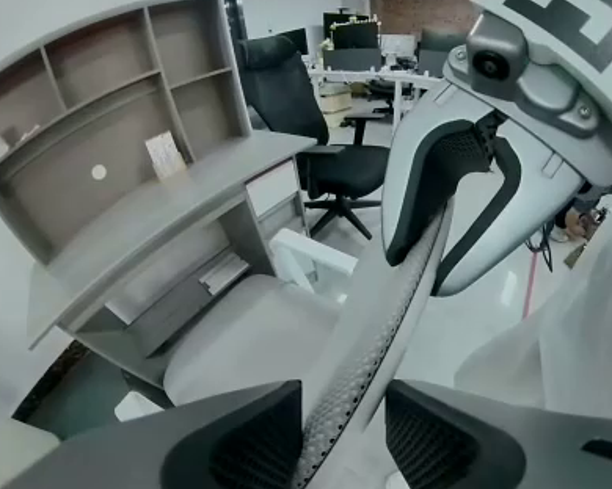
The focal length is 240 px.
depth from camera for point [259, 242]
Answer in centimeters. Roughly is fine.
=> Approximately 88 cm
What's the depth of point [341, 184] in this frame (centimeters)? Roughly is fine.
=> Approximately 109 cm
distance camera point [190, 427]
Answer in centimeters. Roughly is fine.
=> Approximately 5 cm
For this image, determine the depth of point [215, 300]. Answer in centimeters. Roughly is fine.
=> Approximately 98 cm
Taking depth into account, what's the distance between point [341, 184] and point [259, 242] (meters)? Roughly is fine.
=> Approximately 0.48 m
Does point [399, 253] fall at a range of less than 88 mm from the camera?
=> No
